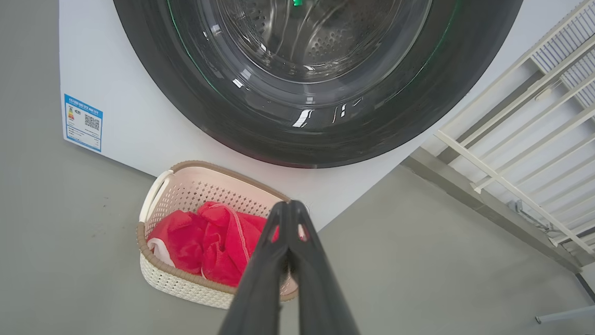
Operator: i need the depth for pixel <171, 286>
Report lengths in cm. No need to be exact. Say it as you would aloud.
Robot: forty centimetres
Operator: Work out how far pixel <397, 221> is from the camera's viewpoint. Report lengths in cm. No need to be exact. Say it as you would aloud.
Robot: one hundred thirteen centimetres
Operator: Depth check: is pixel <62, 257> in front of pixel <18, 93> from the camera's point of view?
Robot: yep
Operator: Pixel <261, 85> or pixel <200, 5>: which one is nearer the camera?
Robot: pixel <200, 5>
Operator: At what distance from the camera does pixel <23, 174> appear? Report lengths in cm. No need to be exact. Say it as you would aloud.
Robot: forty-one centimetres
